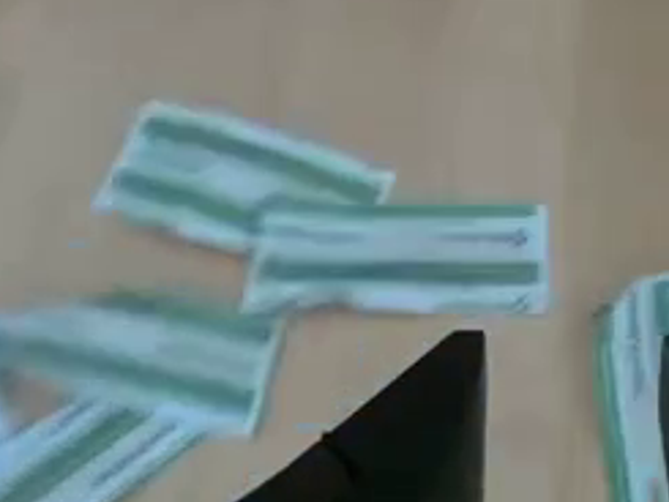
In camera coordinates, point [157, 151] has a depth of 0.289m.
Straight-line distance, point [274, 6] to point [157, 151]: 0.065m.
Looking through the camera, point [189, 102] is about 0.297m away.
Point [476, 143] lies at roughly 0.270m from the camera.
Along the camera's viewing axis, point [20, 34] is 0.322m out.
